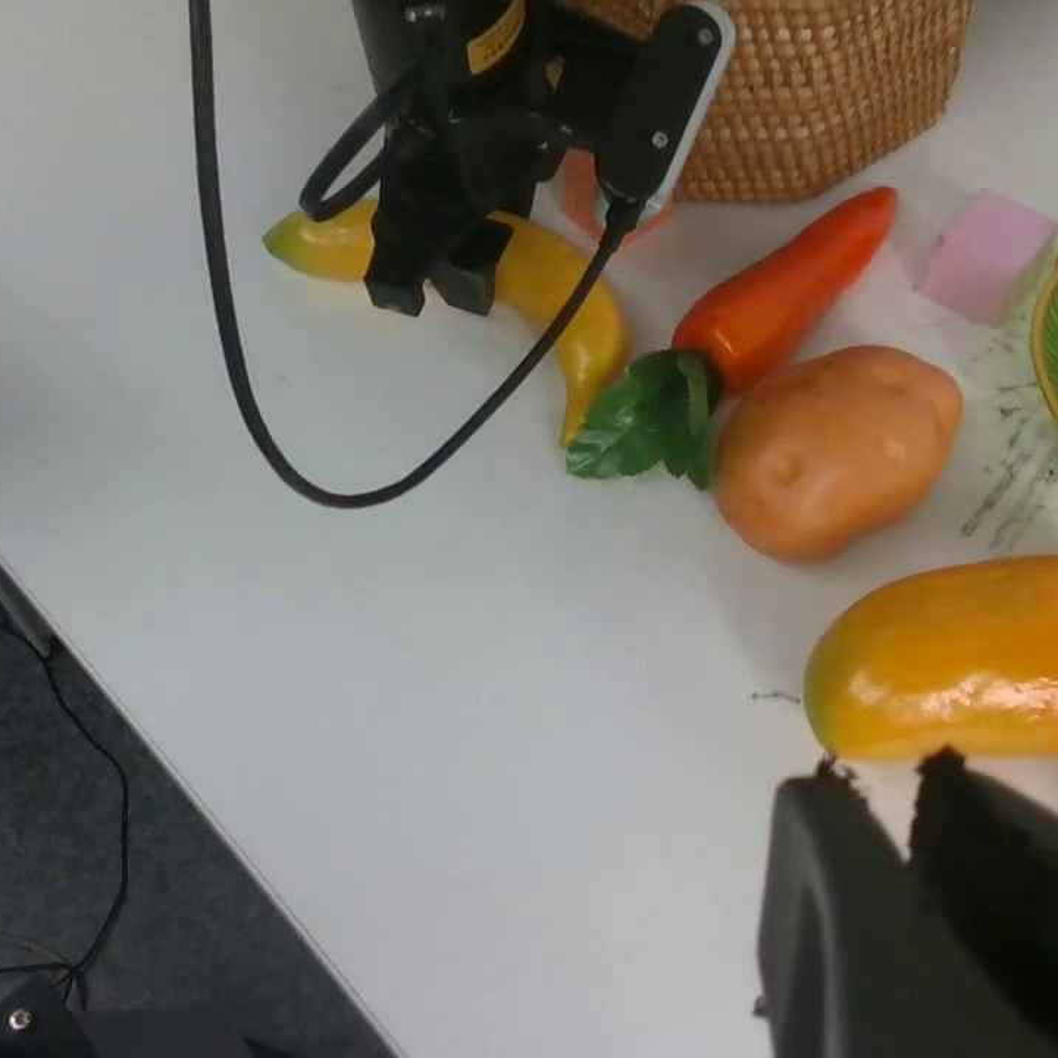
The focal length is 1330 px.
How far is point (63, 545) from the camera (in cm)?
55.9
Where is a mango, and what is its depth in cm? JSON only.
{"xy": [992, 656], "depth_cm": 41.6}
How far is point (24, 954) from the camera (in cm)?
128.5
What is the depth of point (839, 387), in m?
0.479
